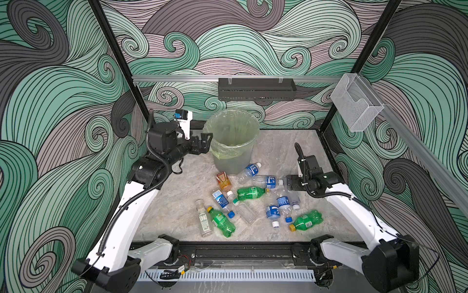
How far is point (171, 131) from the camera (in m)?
0.455
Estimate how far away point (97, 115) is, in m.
0.754
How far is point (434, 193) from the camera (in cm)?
59.1
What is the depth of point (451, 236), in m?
0.546
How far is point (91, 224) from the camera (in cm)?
72.3
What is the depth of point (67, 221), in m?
0.615
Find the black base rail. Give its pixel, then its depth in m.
(235, 254), 0.765 m
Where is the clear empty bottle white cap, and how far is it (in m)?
(245, 214), 0.865 m
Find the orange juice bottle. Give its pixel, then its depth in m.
(221, 177), 0.934 m
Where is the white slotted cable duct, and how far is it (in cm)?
(186, 275), 71.2 cm
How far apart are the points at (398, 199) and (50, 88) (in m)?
1.319
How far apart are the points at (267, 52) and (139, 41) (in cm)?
61.5
